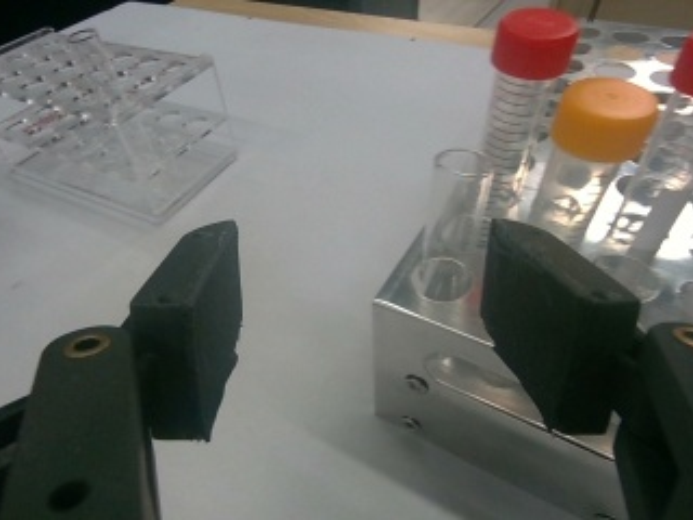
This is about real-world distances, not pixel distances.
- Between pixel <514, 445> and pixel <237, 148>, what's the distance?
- Approx. 268 mm
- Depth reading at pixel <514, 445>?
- Approx. 155 mm
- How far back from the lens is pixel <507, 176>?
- Approx. 153 mm
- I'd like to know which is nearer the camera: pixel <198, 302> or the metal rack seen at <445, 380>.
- Pixel <198, 302>
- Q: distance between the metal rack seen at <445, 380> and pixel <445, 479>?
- Approx. 49 mm
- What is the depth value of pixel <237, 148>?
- Approx. 339 mm
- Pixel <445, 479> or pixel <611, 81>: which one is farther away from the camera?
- Pixel <445, 479>
